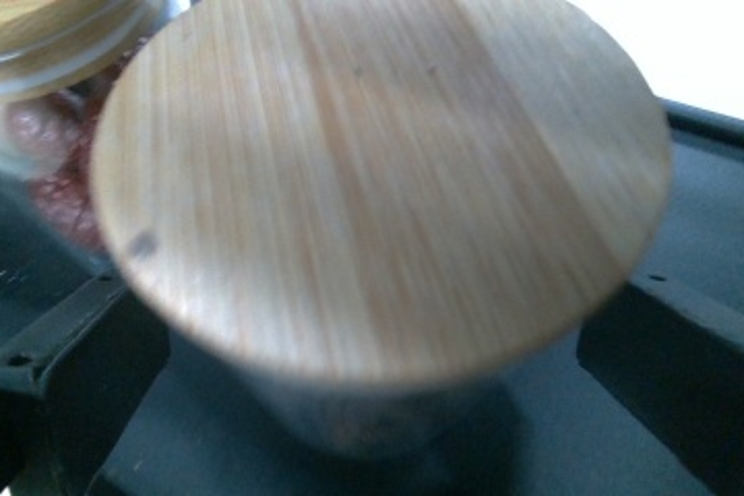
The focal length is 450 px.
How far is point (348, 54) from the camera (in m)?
0.06
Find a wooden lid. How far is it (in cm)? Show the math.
Location: (383, 162)
Opposite edges: (94, 193), (666, 193)
Size in the image = 666 - 94 = 572 px
Real size ≈ 6.3 cm
Distance from the camera = focal length * real size / size in the image = 450 * 6.3 / 572 = 5.0 cm
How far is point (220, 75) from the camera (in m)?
0.06
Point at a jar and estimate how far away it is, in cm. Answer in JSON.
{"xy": [9, 67], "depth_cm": 7.4}
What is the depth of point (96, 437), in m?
0.07
